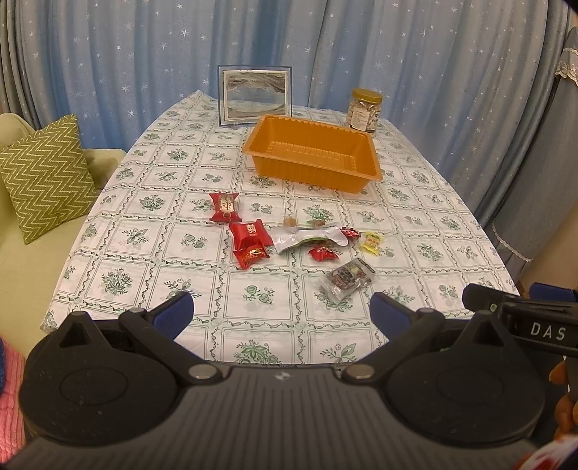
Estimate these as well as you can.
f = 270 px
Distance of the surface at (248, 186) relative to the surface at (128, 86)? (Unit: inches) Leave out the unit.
30.8

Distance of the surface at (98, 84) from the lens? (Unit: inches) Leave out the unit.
32.8

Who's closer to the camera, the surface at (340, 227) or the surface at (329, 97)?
surface at (340, 227)

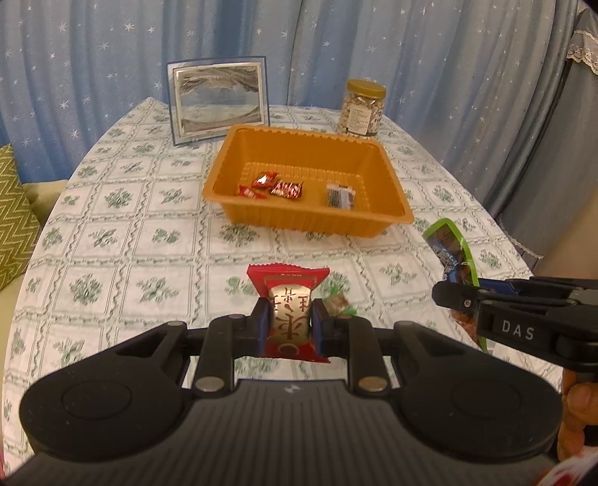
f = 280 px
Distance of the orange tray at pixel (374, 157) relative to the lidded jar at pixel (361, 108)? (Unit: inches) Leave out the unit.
7.0

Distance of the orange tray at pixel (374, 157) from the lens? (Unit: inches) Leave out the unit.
18.4

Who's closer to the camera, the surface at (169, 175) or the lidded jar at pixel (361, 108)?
surface at (169, 175)

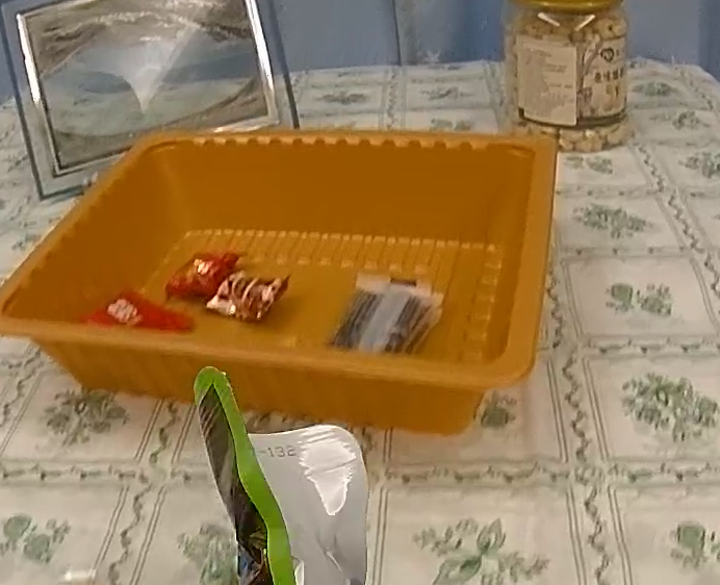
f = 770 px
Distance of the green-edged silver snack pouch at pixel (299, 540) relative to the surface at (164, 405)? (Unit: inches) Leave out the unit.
11.1

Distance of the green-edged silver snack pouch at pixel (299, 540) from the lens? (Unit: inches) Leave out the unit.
4.8

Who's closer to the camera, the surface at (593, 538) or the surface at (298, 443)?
surface at (298, 443)

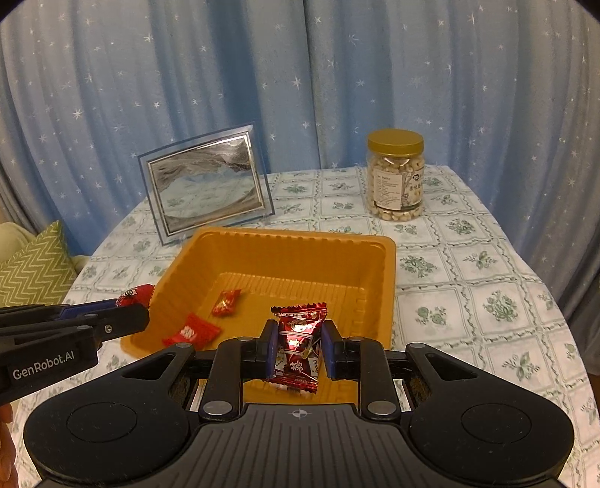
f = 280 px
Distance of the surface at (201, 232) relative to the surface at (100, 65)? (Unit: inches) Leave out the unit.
26.3

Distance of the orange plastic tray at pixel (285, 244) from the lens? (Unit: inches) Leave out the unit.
13.9

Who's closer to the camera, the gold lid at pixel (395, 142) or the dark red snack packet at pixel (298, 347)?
dark red snack packet

